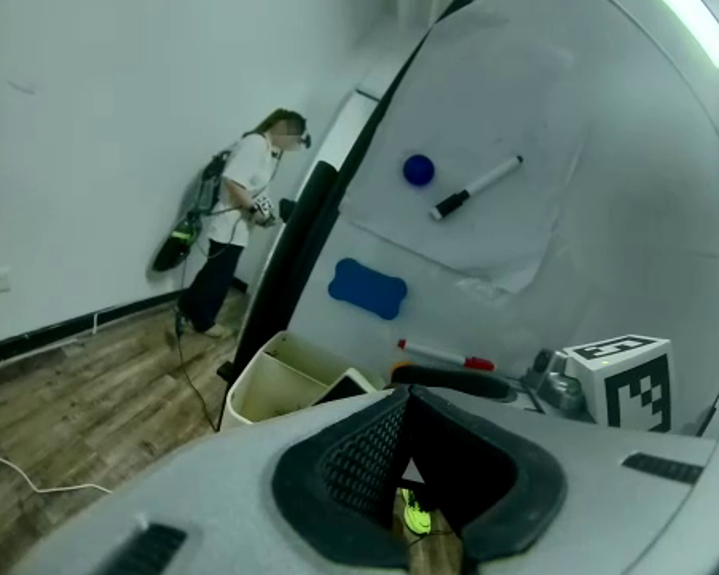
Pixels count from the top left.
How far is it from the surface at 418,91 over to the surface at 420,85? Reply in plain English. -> Looks like 0.8 centimeters.
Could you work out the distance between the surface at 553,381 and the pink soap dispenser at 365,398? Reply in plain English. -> I'd need a view that shows the pink soap dispenser, and this one doesn't.
